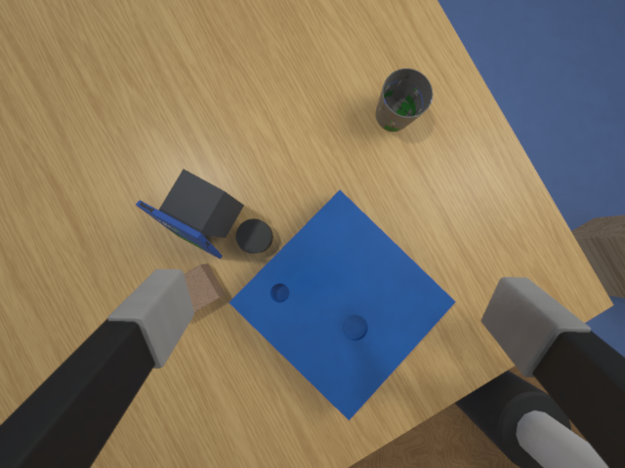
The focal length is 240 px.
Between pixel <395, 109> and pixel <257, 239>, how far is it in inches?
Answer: roughly 9.5 inches
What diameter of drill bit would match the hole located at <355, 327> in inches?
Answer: roughly 1.1 inches
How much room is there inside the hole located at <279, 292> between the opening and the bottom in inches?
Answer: roughly 0.5 inches
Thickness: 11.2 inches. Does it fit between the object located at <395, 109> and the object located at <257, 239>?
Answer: no
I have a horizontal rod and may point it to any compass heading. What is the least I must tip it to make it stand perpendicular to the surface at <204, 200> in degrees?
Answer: roughly 90°
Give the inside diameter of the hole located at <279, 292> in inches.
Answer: roughly 0.8 inches
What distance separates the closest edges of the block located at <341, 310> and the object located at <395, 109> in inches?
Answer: roughly 4.1 inches
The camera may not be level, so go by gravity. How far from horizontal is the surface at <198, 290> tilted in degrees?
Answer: roughly 0°
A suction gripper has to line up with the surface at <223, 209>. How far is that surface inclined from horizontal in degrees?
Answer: roughly 90°
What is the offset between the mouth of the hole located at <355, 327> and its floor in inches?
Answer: roughly 0.2 inches
